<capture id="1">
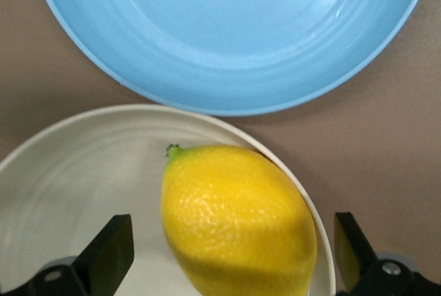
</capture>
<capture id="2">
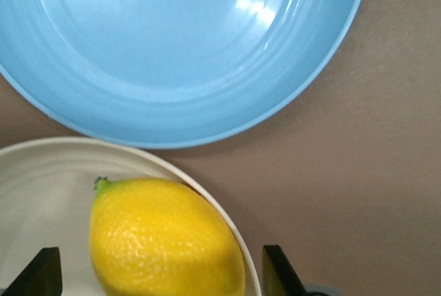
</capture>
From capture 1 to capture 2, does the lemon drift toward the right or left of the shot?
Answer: Left
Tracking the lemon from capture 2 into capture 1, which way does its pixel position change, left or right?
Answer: Right
